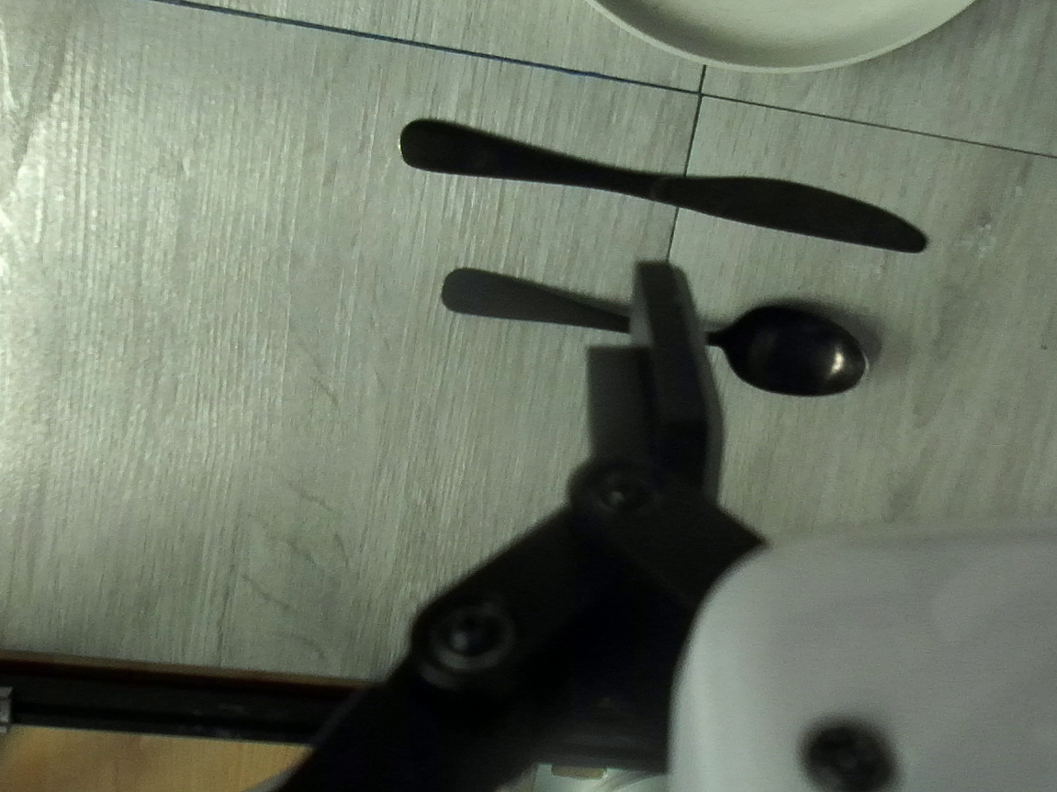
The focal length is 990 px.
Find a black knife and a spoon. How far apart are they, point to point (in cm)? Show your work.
Black knife: pixel (444, 146), depth ≈ 41.9 cm
Spoon: pixel (792, 352), depth ≈ 45.7 cm
Offset across the image ≈ 18.0 cm
Depth offset = 45.7 - 41.9 = 3.8 cm
Straight-line distance = √(offset across the image² + depth offset²) = √(18.0² + 3.8²) = 18.4 cm
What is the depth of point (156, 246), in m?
0.419
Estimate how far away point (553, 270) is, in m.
0.439
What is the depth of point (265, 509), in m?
0.455
